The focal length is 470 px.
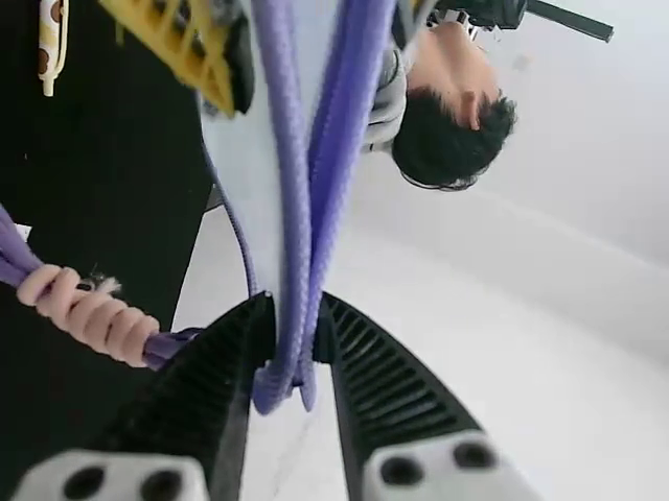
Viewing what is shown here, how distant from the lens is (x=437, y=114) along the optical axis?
0.655m

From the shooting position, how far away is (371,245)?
1315 millimetres

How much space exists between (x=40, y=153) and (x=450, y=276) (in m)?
1.107

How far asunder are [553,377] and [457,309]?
266 mm

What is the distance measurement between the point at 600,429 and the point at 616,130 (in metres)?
0.837

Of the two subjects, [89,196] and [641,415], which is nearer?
[89,196]

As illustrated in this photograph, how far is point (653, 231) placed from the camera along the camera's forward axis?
137.9cm

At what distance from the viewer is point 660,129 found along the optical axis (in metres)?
1.323

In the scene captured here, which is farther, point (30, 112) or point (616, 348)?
point (616, 348)

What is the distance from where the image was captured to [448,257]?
132.8 cm

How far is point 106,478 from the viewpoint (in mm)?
73

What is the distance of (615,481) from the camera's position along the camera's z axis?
3.212 ft

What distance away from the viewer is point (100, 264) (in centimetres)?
43.6

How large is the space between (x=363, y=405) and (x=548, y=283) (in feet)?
4.446

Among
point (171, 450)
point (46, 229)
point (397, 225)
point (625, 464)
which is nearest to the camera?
point (171, 450)

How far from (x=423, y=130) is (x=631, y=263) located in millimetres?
1065

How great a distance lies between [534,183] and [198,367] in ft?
5.023

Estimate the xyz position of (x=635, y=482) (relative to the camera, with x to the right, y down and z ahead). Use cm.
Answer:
(64.0, 50.0, 98.2)

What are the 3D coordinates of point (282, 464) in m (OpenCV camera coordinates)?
(-0.075, 0.360, 0.771)

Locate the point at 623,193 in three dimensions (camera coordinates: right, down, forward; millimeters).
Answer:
(864, -148, 1392)

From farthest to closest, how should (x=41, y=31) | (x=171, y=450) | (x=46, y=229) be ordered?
(x=46, y=229) > (x=41, y=31) > (x=171, y=450)

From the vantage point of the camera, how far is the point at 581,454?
39.81 inches

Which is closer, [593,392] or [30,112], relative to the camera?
[30,112]
